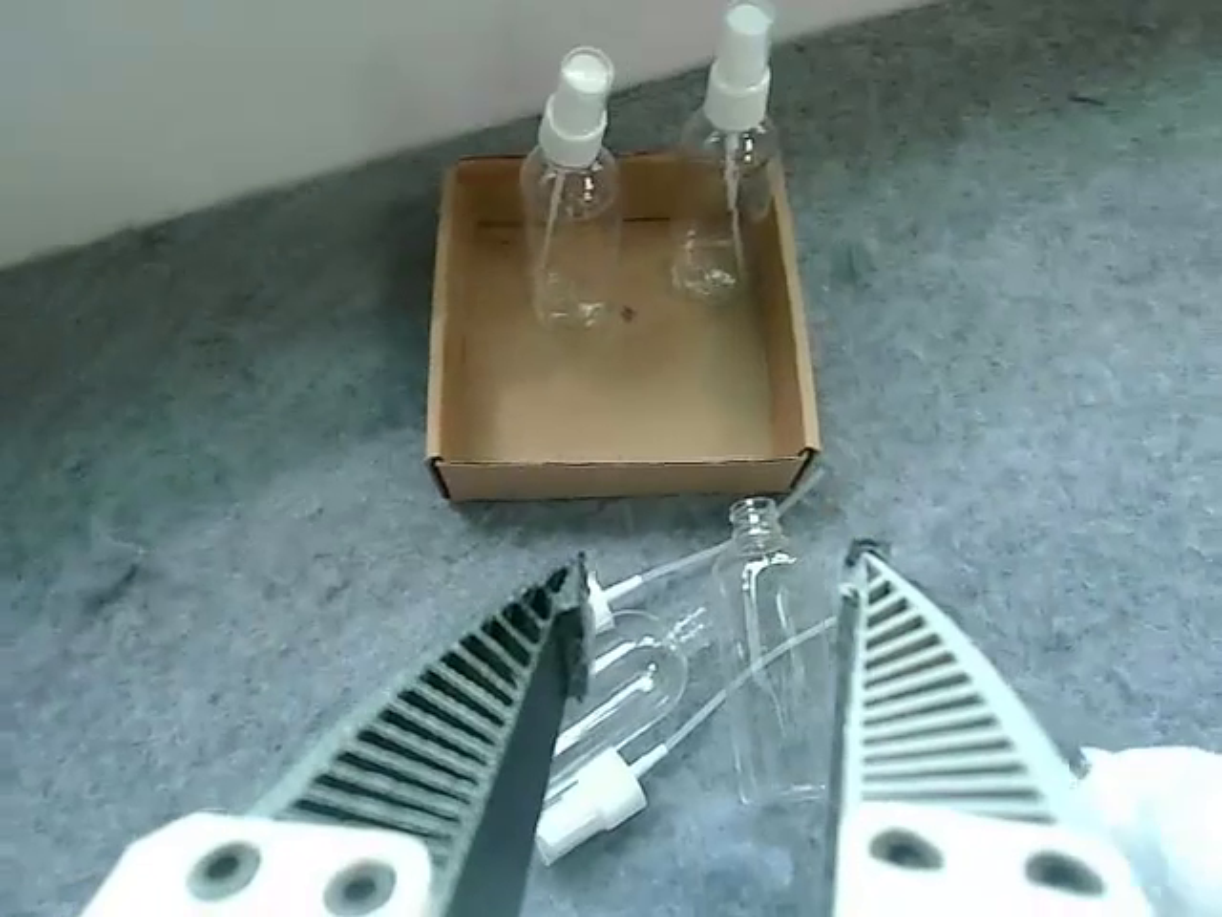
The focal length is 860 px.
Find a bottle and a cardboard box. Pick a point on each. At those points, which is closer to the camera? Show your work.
Bottle: pixel (569, 172), depth ≈ 32.3 cm
Cardboard box: pixel (684, 400), depth ≈ 39.2 cm
Depths: 32.3 < 39.2
Answer: bottle
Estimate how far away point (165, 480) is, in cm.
37.7
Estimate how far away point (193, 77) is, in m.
0.378
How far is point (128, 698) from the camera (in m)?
0.338
